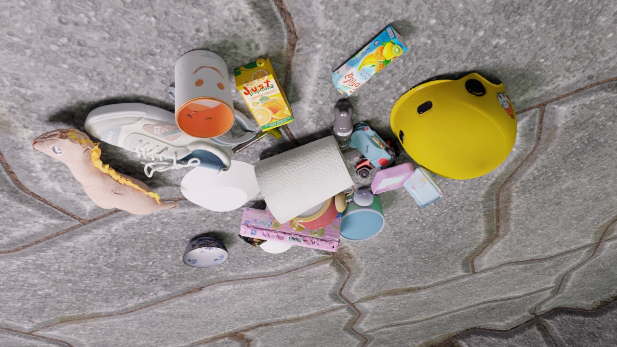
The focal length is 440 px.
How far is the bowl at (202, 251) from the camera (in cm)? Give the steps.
Edges: (183, 254), (228, 254)
True span ~ 11.4 cm
Apparent span = 228 - 183 = 45 px
Depth = focal length * true span / apparent span = 440 * 11.4 / 45 = 111.5 cm
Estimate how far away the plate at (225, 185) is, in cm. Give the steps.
Edges: (182, 193), (256, 179)
True span ~ 15.9 cm
Apparent span = sqrt((256 - 182)**2 + (193 - 179)**2) = 75 px
Depth = focal length * true span / apparent span = 440 * 15.9 / 75 = 93.3 cm
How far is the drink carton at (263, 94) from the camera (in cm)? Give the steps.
Edges: (248, 63), (277, 127)
True span ~ 11.4 cm
Apparent span = sqrt((277 - 248)**2 + (127 - 63)**2) = 70 px
Depth = focal length * true span / apparent span = 440 * 11.4 / 70 = 71.7 cm
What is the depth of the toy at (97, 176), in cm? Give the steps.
Edges: (43, 134), (150, 213)
True span ~ 23.4 cm
Apparent span = sqrt((150 - 43)**2 + (213 - 134)**2) = 133 px
Depth = focal length * true span / apparent span = 440 * 23.4 / 133 = 77.4 cm
